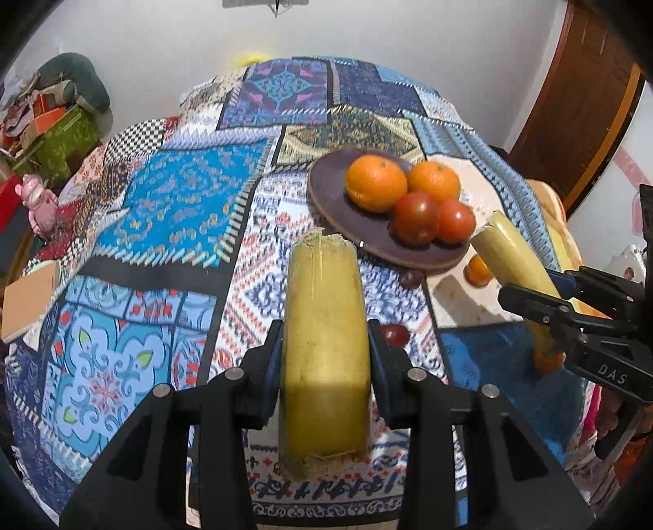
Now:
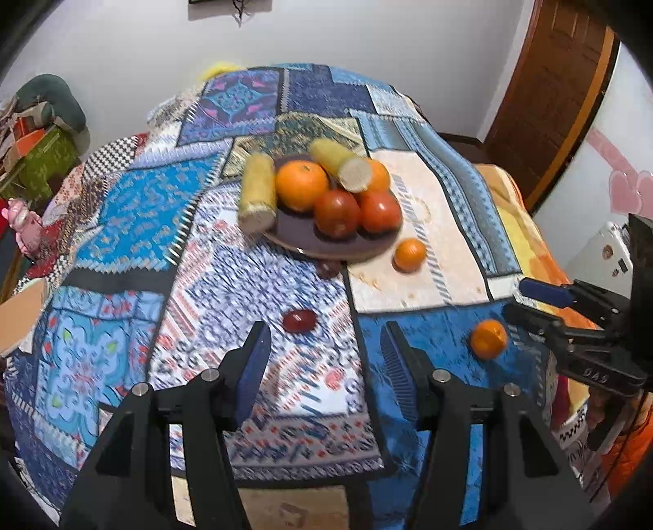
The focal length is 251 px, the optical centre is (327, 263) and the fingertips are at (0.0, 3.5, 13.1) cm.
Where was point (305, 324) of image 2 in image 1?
[398, 340]
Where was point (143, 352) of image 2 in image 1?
[192, 370]
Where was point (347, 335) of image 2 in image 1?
[433, 353]
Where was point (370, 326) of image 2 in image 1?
[453, 342]
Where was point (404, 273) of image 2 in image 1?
[475, 287]
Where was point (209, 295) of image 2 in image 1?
[277, 302]
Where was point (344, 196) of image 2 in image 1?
[427, 200]
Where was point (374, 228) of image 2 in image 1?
[451, 237]
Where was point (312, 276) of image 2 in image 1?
[394, 285]
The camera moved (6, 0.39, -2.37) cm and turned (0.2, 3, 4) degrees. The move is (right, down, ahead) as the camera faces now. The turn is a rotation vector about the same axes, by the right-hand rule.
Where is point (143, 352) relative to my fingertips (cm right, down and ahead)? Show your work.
In image 1: (192, 370)
Lens distortion: too large to triangulate
Estimated depth ~ 15.6 cm
Right of the camera ~ -15.1 cm
Down from the camera ~ 7.3 cm
Offset = (right, down, depth) - fingertips = (-15.1, 7.3, 15.6) - (0.0, 3.5, 13.1) = (-15.1, 3.8, 2.5) cm
Between the fingers? no
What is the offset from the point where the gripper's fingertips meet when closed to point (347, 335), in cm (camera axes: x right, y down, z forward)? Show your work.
In image 1: (433, 353)
Lens distortion: too large to triangulate
Estimated depth ~ 19.5 cm
Right of the camera ~ 1.6 cm
Down from the camera ~ 5.8 cm
Offset = (right, down, depth) - fingertips = (1.6, 5.8, 19.5) - (0.0, 3.5, 13.1) = (1.6, 2.3, 6.4) cm
Between the fingers? no
